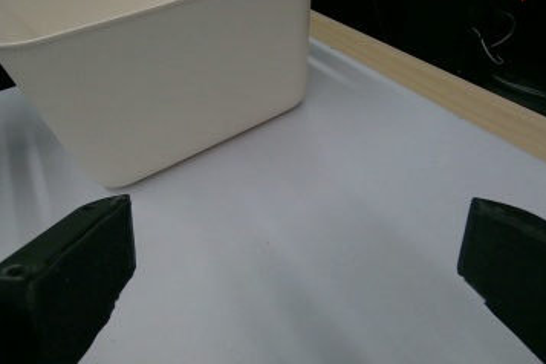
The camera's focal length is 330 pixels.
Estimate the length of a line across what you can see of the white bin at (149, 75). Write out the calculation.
Physical size ≈ 24.3 cm
Edge pixels: (23, 91), (303, 91)
Size in pixels = 303 - 23 = 280 px
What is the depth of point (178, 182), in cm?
31.3
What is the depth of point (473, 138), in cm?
32.1
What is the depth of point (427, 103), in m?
0.36
